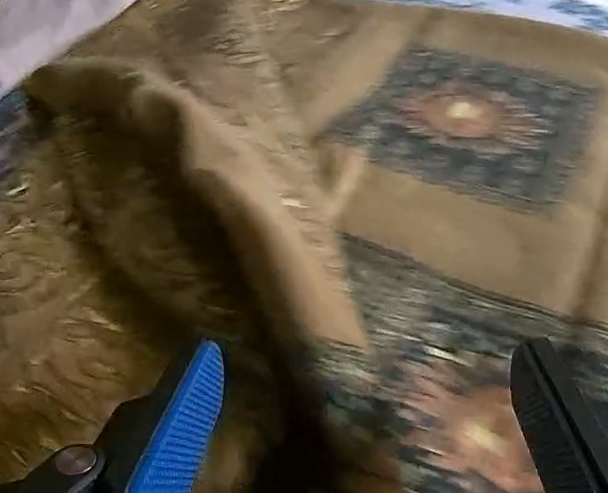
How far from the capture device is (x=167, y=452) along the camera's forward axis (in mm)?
88

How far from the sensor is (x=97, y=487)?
0.247 feet

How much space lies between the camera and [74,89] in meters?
0.21

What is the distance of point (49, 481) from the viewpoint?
0.07 m

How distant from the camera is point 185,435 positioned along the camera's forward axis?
3.84 inches

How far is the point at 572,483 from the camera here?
7.6 cm

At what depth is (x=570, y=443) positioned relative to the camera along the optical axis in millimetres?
78

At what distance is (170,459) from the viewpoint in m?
0.09
